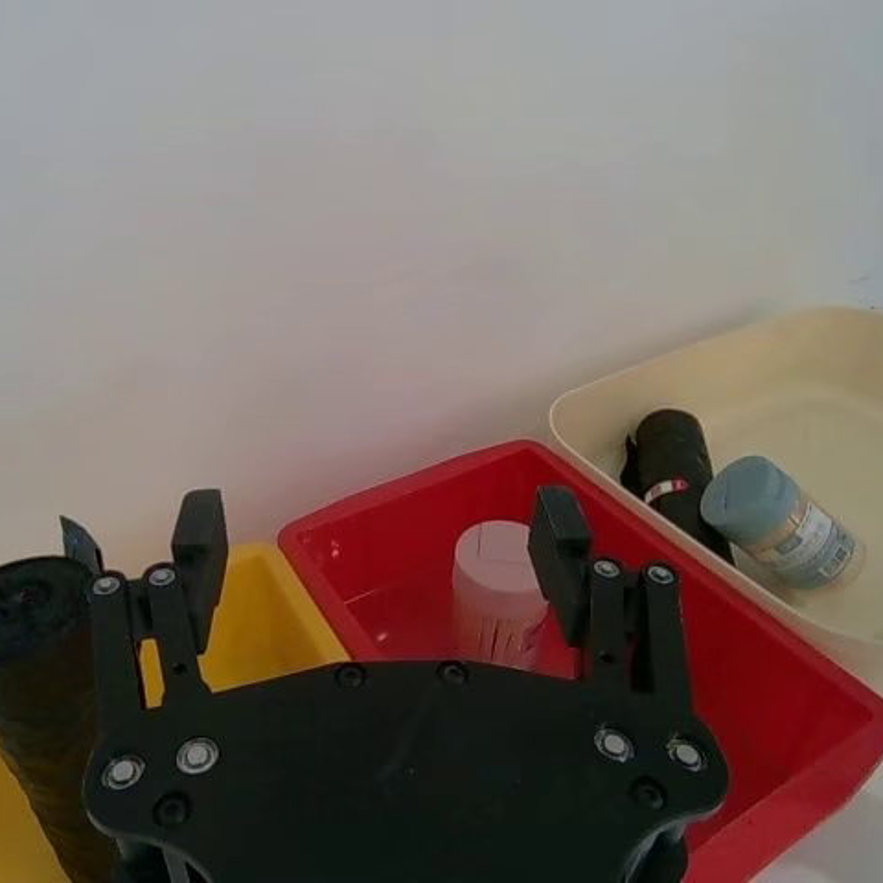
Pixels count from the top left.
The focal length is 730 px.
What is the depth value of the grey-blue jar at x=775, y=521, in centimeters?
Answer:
Roughly 43.6 centimeters.
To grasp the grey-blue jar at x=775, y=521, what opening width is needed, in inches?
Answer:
About 2.0 inches across.
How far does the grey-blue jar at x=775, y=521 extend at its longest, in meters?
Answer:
around 0.104 meters
